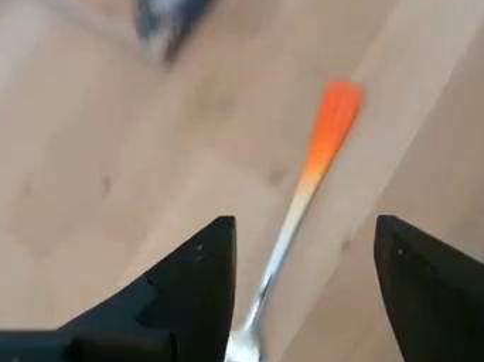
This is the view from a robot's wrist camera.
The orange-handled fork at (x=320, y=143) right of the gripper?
Yes

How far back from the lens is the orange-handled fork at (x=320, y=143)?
9.9 in

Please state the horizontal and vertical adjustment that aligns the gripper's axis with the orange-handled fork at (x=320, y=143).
Right: 0.8 in, down: 0.9 in

